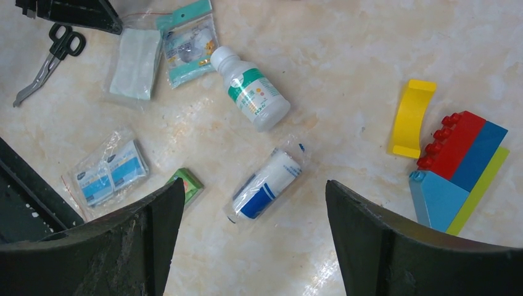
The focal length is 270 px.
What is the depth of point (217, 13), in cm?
33.3
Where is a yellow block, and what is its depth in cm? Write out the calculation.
Position in the image: (420, 89)
Endpoints: (403, 155), (421, 81)
Size in the image = sqrt((421 - 403)^2 + (155 - 81)^2) = 76 px
Real size ≈ 7.4 cm
Distance from the camera = focal length * real size / size in the image = 270 * 7.4 / 76 = 26.3 cm
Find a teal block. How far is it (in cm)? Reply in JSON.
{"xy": [440, 197], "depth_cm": 24.0}
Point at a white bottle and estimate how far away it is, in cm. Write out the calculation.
Position in the image: (255, 95)
Endpoints: (215, 50), (278, 122)
Size in the image = sqrt((278 - 215)^2 + (122 - 50)^2) = 96 px
Real size ≈ 10.5 cm
Distance from the camera = focal length * real size / size in the image = 270 * 10.5 / 96 = 29.5 cm
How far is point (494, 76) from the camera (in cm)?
26.5
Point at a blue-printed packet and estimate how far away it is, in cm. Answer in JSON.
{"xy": [185, 27], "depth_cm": 33.4}
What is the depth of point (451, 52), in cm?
27.5
